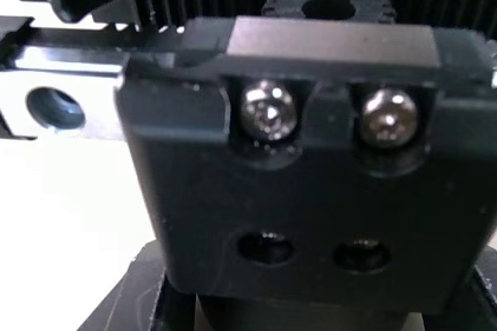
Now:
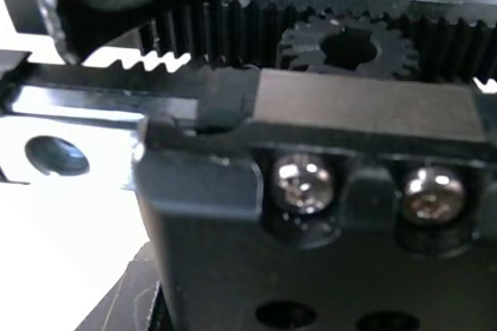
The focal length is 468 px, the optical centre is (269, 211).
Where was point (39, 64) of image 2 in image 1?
[40, 28]
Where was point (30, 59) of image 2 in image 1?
[32, 24]
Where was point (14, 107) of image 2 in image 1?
[17, 64]
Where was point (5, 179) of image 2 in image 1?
[10, 134]
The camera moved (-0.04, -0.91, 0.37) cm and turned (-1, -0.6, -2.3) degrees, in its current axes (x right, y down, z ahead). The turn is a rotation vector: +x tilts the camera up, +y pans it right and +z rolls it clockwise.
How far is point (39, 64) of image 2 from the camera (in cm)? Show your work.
Match in image 1: (40, 28)
Lens distortion: small
Without the rotation = (40, 28) rotated by (1, 0.6, 2.3) degrees = (52, 10)
Shift in y = 10 - 64 = -54 px
Pixels from centre = 10 - 211 = -201 px
Depth = (focal length * move down - pixels from centre * move ahead) / shift = (468 * (-0.91) - (-201) * 0.37) / (-54) = (-425.88 - (-74.37)) / (-54) = -351.51 / (-54) = 6.5 cm
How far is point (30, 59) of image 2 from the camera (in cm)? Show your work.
Match in image 1: (32, 24)
Lens distortion: small
Without the rotation = (32, 24) rotated by (1, 0.6, 2.3) degrees = (44, 6)
Shift in y = 6 - 59 = -53 px
Pixels from centre = 6 - 211 = -205 px
Depth = (focal length * move down - pixels from centre * move ahead) / shift = (468 * (-0.91) - (-205) * 0.37) / (-53) = (-425.88 - (-75.85)) / (-53) = -350.03 / (-53) = 6.6 cm
